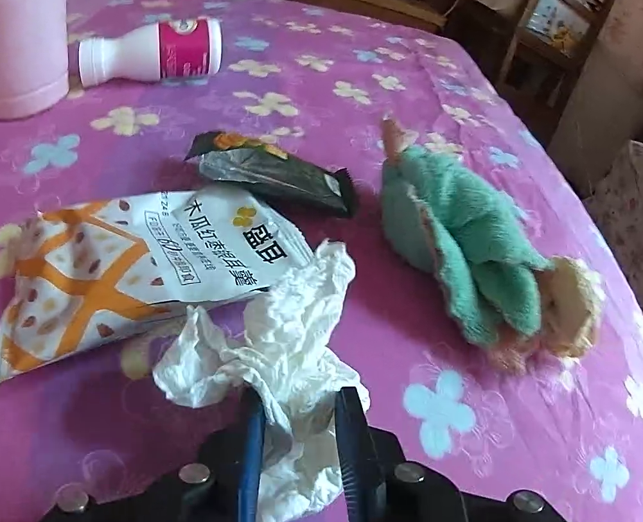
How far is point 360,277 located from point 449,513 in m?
0.140

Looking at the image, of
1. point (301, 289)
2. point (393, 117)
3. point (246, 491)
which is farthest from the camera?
point (393, 117)

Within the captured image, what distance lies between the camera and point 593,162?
1.324 metres

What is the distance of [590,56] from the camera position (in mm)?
1119

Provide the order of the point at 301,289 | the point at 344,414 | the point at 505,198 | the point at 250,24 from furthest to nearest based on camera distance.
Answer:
1. the point at 250,24
2. the point at 505,198
3. the point at 301,289
4. the point at 344,414

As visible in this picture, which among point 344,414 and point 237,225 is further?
point 237,225

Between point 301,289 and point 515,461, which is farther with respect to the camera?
point 515,461

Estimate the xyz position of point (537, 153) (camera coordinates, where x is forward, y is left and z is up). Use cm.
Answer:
(40.4, -25.5, 13.1)

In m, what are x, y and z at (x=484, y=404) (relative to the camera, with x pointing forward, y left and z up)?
(0.167, -0.078, -0.066)

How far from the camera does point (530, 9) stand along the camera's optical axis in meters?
0.989

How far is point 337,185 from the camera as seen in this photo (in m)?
0.211

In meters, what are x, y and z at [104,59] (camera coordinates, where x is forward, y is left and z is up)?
(0.231, 0.154, 0.153)

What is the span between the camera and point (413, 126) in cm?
32.6

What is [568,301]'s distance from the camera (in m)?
0.172

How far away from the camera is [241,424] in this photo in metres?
0.091

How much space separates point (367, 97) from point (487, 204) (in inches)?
7.91

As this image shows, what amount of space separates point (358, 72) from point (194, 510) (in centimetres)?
40.3

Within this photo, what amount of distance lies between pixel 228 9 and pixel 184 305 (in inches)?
18.93

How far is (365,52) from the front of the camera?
435mm

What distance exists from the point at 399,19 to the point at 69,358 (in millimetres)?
1408

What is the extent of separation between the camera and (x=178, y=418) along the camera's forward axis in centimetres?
12.6

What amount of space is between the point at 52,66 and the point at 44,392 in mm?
221

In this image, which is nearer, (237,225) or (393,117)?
(237,225)
